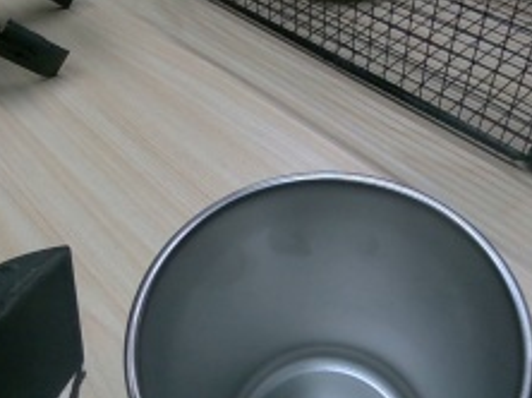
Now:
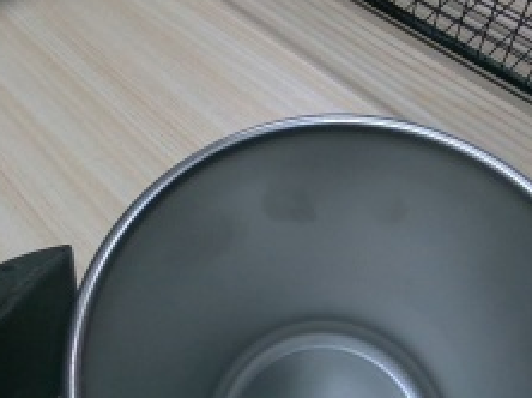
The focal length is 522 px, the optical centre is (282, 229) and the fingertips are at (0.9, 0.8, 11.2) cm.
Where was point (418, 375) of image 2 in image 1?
[404, 390]
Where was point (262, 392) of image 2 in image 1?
out of view
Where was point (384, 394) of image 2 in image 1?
out of view
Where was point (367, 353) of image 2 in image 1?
[360, 373]
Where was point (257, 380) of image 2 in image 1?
out of view
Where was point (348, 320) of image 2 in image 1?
[342, 345]
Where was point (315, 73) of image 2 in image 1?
[317, 139]
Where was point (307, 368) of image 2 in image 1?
[309, 388]
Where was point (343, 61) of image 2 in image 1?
[342, 128]
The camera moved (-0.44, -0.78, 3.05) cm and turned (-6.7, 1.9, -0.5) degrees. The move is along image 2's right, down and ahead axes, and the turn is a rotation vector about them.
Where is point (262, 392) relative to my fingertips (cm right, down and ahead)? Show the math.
Match in image 1: out of view, so can't triangulate
Estimated depth ≈ 10.6 cm
Right of the camera = (x − centre x) × depth ÷ focal length = (262 − 282) × 10.6 ÷ 522 = -0.4 cm
Down from the camera = (y − centre y) × depth ÷ focal length = (392 − 229) × 10.6 ÷ 522 = 3.3 cm
From the fingertips = (right, down, depth) − fingertips = (-0.4, 3.3, 10.6) − (0.9, 0.8, 11.2) = (-1.3, 2.5, -0.6) cm
Is that point where the fingertips would close? no
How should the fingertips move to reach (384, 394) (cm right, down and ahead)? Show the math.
Match in image 1: out of view, so can't triangulate
Estimated depth ≈ 10.4 cm
Right of the camera = (x − centre x) × depth ÷ focal length = (384 − 282) × 10.4 ÷ 522 = 2.0 cm
Down from the camera = (y − centre y) × depth ÷ focal length = (394 − 229) × 10.4 ÷ 522 = 3.3 cm
From the fingertips = (right, down, depth) − fingertips = (2.0, 3.3, 10.4) − (0.9, 0.8, 11.2) = (1.1, 2.5, -0.8) cm
Is that point where the fingertips would close? no
